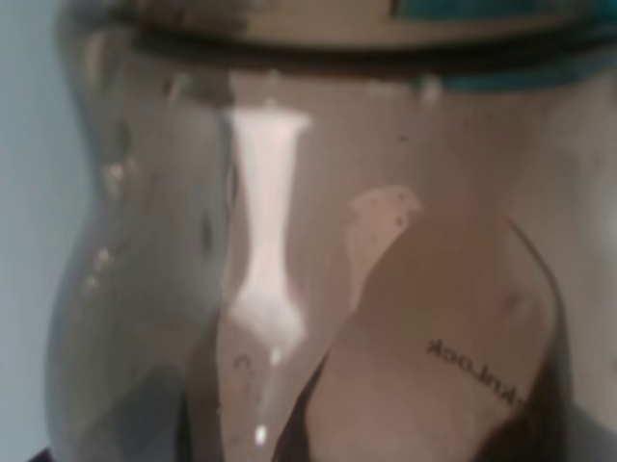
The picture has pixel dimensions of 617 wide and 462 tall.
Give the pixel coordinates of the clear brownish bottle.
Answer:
[288,270]

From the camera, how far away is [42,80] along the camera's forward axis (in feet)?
1.130

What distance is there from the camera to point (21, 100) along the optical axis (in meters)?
0.340

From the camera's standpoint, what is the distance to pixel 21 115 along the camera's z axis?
0.342 metres
